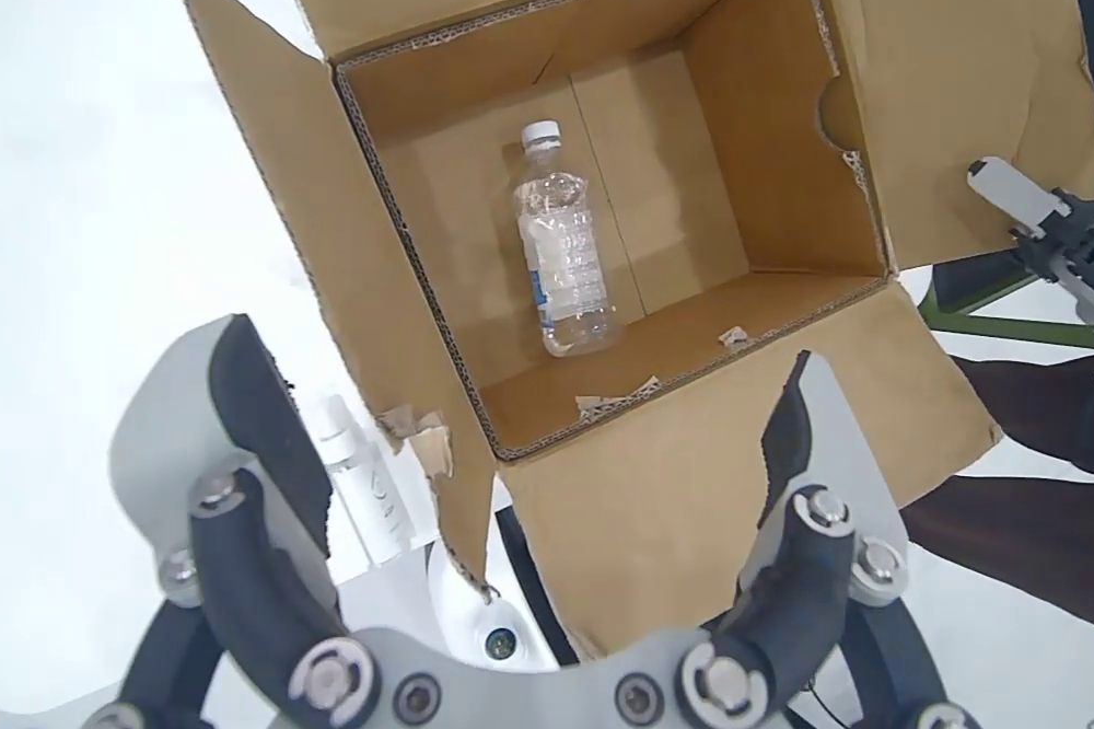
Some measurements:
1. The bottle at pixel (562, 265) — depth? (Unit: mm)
411mm.
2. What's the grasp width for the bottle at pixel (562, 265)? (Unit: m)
0.06m.
